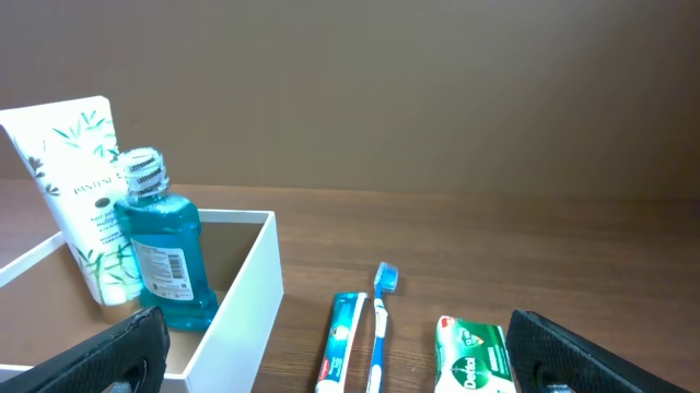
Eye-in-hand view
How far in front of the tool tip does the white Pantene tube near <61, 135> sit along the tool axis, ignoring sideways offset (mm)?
199 millimeters
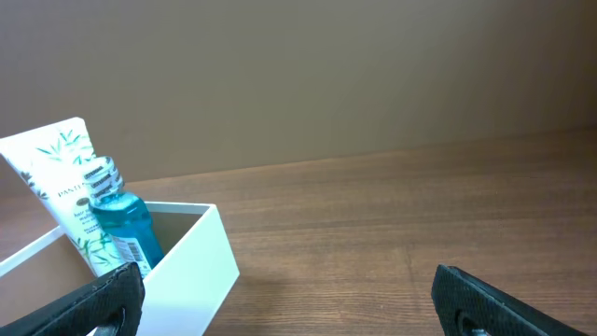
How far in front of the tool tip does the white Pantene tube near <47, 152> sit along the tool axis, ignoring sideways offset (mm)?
196 millimeters
